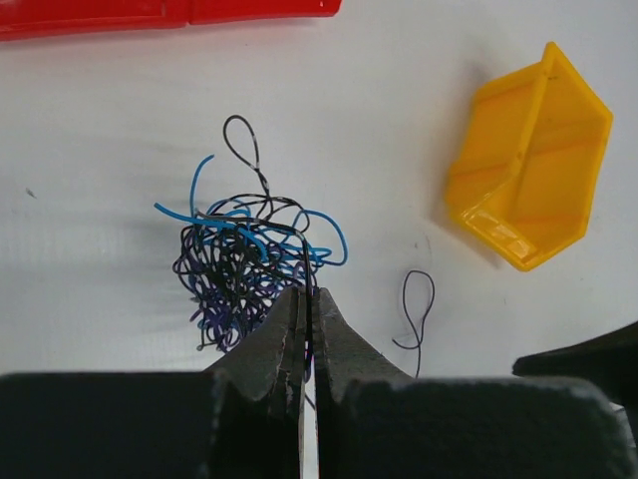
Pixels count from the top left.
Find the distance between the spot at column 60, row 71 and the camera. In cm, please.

Approximately 25.9 cm.

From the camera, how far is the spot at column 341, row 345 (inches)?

I'd say 3.6 in.

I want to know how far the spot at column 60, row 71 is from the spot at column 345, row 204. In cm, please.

Around 21.9 cm, point to point.

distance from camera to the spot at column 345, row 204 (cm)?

The depth is 36.2 cm.

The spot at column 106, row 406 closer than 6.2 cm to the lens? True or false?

True

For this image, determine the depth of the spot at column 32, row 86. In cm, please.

25.2 cm or so.

